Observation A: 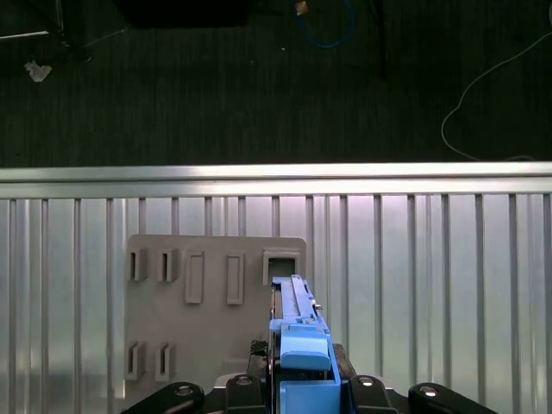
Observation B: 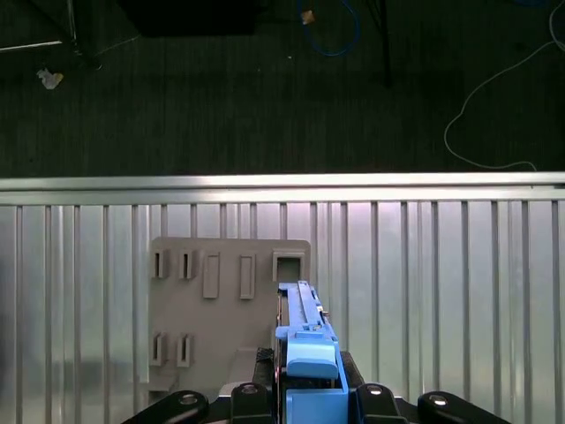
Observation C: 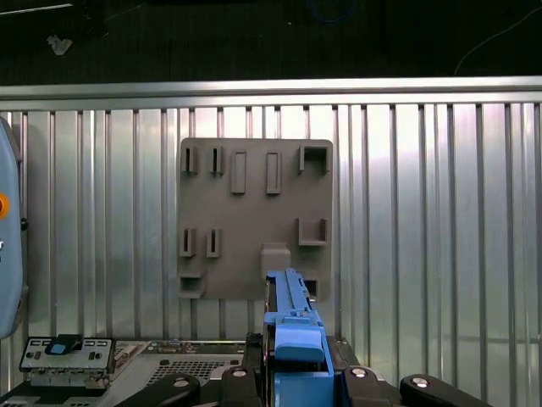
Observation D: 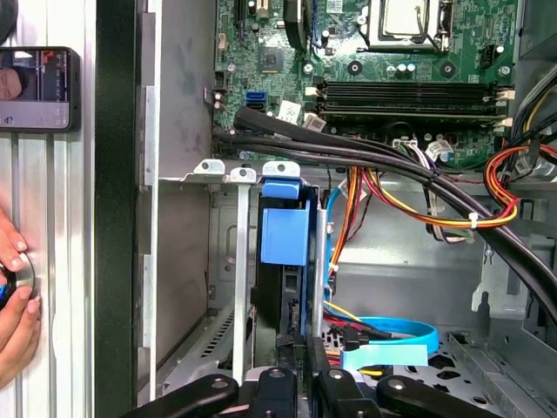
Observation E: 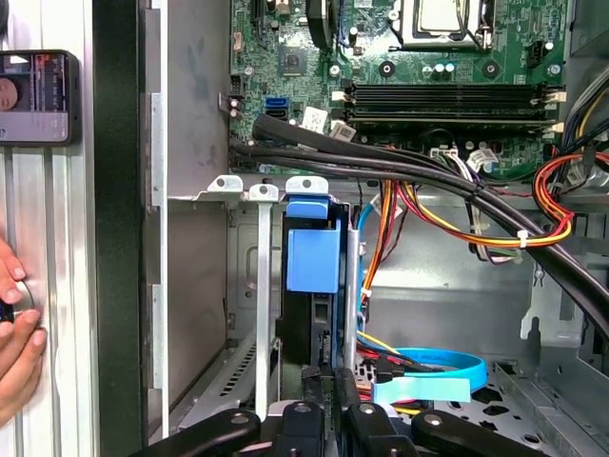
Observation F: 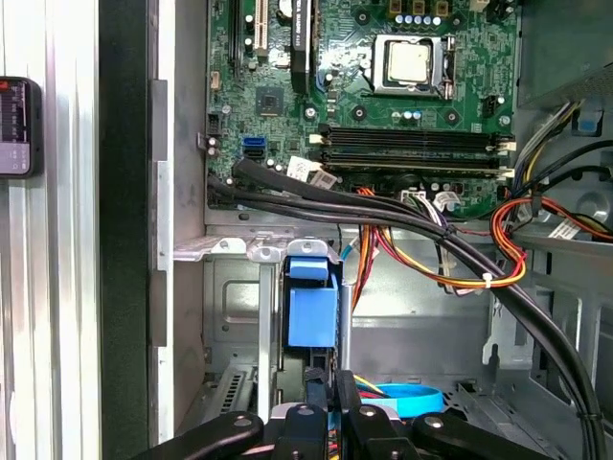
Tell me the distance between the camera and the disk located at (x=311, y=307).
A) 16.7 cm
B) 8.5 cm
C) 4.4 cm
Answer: A
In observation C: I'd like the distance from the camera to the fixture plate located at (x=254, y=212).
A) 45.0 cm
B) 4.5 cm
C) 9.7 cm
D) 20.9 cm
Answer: A
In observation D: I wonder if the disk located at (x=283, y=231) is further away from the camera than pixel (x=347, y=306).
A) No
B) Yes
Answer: A
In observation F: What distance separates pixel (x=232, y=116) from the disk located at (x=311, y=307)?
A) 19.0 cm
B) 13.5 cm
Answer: A
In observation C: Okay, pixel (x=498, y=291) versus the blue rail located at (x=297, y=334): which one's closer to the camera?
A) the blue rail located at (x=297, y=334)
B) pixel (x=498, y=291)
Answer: A
